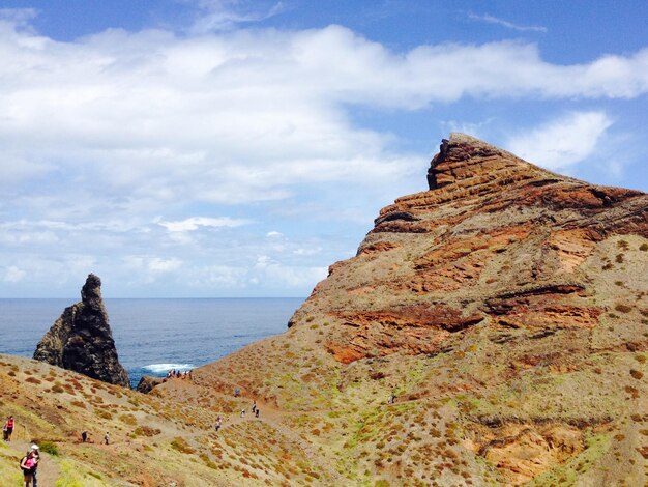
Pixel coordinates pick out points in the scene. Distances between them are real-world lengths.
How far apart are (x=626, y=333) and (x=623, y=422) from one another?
14829 mm

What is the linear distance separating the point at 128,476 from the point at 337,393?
43.7 metres

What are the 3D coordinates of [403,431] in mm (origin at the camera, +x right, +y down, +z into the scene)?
(9222, 21879, 62938)

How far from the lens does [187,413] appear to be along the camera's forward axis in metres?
61.3

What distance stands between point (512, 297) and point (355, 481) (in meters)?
37.4

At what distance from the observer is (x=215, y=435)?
55.4m

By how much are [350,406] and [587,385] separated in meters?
29.5

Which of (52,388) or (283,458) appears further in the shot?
(283,458)

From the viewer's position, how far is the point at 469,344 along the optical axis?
75938 mm

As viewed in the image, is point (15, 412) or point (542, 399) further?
point (542, 399)

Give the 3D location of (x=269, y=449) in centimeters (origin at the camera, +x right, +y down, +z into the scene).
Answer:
(-603, 2280, 5997)

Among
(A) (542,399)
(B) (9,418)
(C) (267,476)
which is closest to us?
(B) (9,418)

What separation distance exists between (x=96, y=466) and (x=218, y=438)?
21.2m

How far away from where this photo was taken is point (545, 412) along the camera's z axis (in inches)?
2404

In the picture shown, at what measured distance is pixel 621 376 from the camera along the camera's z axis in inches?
2477

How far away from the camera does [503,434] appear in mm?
61062

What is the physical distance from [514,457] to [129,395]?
1644 inches

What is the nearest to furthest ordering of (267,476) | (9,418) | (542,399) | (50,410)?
(9,418) < (50,410) < (267,476) < (542,399)

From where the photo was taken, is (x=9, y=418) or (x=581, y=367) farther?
(x=581, y=367)

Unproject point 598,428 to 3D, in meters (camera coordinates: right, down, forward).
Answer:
(29.61, 19.90, 58.22)

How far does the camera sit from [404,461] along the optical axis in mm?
58094

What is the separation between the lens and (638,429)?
56.7 metres

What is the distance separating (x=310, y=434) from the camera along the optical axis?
2640 inches
